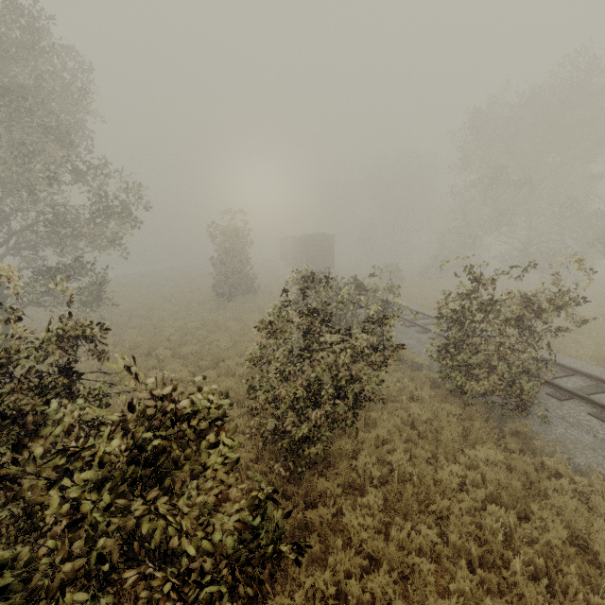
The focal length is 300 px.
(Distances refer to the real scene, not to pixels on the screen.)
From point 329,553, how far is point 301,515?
0.71 metres

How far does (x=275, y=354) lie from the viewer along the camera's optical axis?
22.7 feet

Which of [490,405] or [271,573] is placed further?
[490,405]

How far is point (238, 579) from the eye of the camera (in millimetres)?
3168

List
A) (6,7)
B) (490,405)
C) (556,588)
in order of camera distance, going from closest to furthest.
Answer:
1. (556,588)
2. (490,405)
3. (6,7)

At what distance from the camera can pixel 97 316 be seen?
20484 millimetres

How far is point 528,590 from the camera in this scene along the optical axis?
4086 millimetres

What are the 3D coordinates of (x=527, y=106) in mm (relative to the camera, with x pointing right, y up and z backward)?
(17503, 15228, -23484)

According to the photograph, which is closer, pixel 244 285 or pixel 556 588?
pixel 556 588

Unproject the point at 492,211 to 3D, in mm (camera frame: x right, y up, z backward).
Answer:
(14867, 7120, -23609)

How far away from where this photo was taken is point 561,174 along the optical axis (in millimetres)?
25938

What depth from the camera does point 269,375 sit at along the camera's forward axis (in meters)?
6.76

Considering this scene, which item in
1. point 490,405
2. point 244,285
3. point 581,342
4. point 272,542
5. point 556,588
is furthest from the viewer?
point 244,285

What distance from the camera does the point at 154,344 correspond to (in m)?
13.9

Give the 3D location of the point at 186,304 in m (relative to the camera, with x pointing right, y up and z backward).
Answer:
(-9.27, -0.19, -24.20)

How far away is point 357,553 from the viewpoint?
16.7 ft

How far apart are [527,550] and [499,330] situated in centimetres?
462

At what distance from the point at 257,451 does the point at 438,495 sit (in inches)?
159

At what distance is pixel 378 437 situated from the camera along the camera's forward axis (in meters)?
7.84

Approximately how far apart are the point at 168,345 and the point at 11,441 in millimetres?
11432

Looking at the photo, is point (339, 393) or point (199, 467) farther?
point (339, 393)
